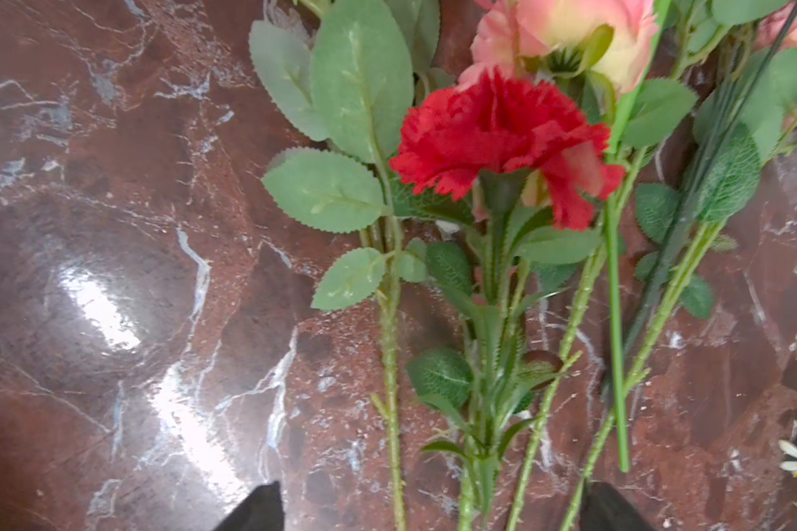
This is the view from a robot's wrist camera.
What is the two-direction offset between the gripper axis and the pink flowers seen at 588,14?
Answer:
2.3in right / 4.1in up
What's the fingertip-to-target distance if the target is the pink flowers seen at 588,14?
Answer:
6.5in
